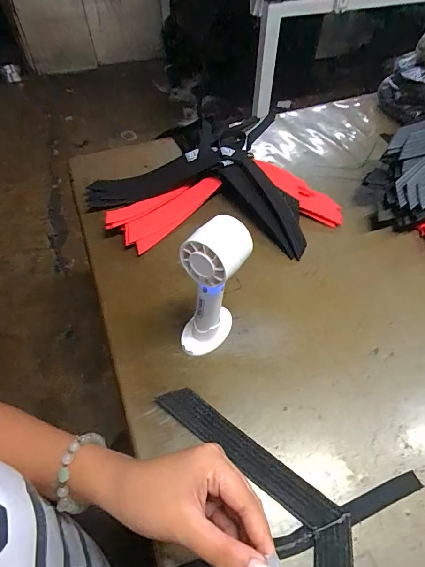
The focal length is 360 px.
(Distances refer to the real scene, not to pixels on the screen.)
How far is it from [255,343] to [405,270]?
23.9cm

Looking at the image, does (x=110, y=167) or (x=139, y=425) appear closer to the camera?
(x=139, y=425)

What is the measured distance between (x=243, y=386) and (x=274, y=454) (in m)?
0.07

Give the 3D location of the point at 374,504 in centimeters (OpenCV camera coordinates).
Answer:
(14.6, 19.9, 32.0)

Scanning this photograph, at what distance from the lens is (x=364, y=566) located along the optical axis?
0.29 meters

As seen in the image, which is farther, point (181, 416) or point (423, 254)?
point (423, 254)

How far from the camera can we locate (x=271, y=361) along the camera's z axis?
0.41 meters

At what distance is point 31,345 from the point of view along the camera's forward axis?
1.28m

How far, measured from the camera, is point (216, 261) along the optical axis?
0.30 m

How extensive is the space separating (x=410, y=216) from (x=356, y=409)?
0.29 meters

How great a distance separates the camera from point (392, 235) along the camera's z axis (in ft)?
1.71

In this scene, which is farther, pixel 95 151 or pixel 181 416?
pixel 95 151

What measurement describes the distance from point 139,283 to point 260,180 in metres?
0.24

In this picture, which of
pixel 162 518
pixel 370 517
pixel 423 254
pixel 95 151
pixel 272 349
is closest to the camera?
pixel 162 518

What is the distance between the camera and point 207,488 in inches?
9.42

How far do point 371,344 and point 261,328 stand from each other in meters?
0.13

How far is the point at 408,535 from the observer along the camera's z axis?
30.8 cm

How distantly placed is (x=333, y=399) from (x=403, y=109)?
596 mm

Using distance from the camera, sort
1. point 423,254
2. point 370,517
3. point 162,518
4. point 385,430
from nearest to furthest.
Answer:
point 162,518 → point 370,517 → point 385,430 → point 423,254

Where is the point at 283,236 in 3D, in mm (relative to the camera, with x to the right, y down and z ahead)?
(102, -68, 512)

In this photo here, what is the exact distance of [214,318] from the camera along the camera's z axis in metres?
0.39

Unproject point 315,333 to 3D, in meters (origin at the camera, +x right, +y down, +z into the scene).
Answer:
(0.124, 0.060, 0.428)

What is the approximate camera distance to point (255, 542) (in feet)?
0.74
